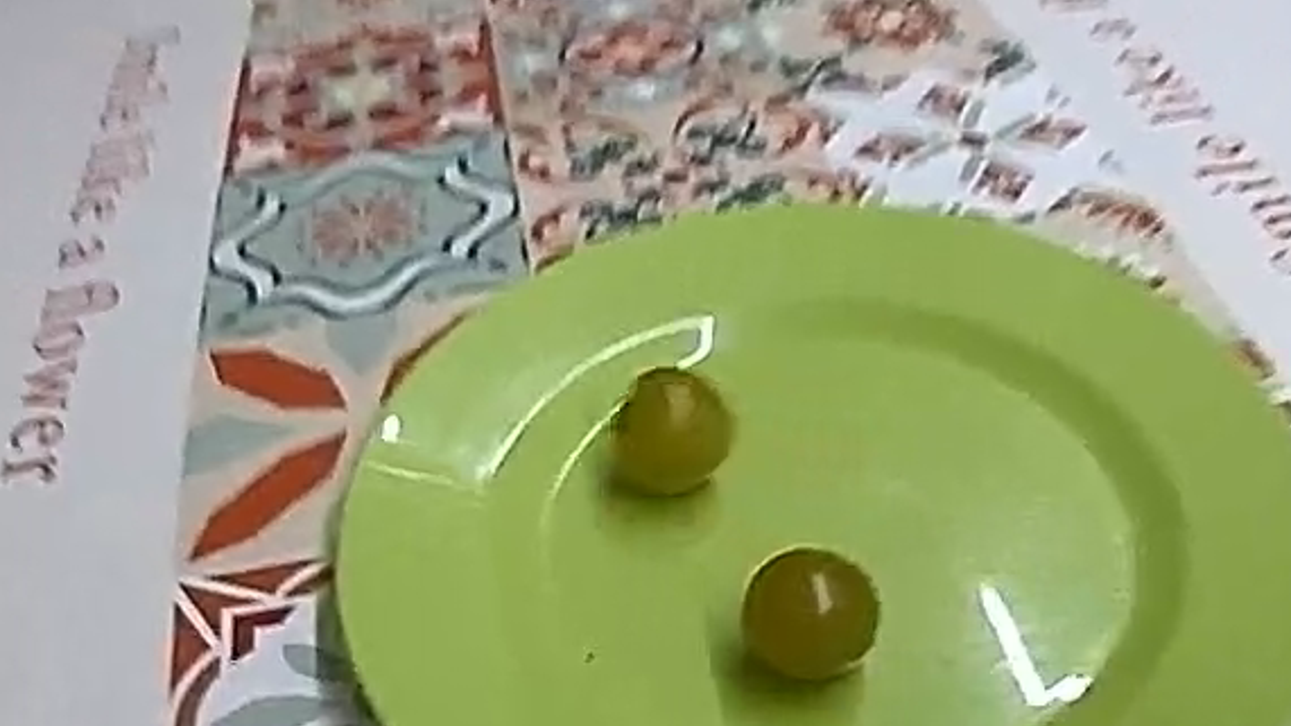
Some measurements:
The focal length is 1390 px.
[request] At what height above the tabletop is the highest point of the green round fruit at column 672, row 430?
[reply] It reaches 1.1 inches.
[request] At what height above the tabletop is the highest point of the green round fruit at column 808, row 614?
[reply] It reaches 1.2 inches.
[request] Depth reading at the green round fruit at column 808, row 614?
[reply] Roughly 10.6 inches from the viewpoint.
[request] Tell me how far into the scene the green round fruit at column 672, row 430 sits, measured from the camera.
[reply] I'd estimate 12.3 inches.
